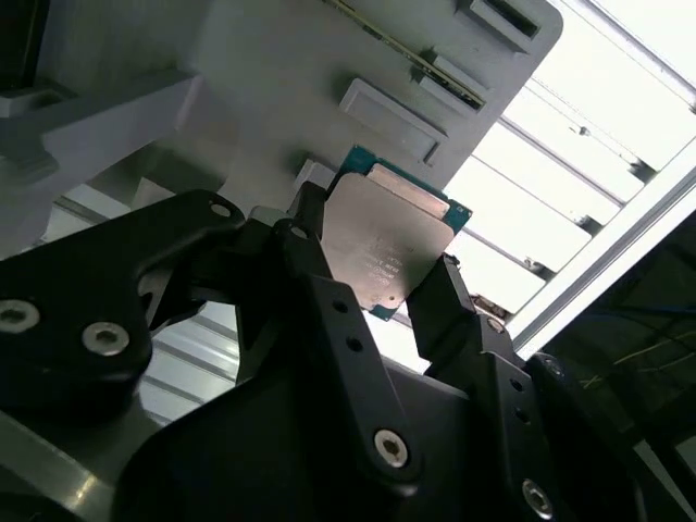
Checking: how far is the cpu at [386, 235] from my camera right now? approx. 139mm
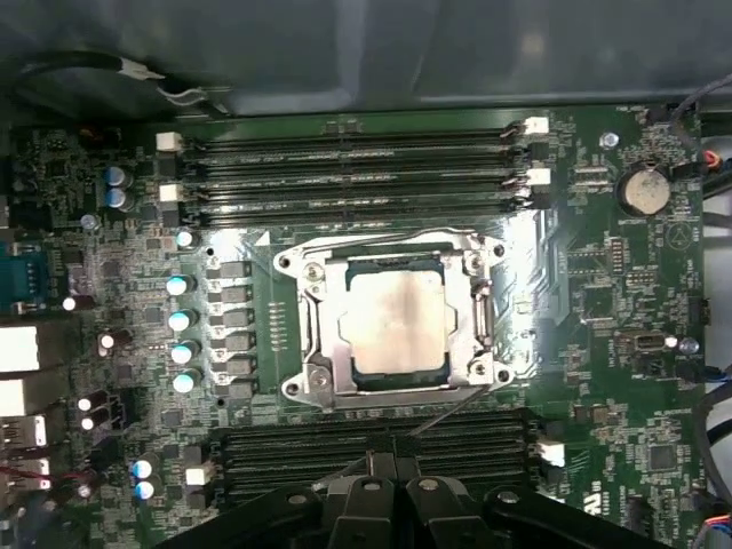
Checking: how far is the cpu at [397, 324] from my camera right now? approx. 196mm
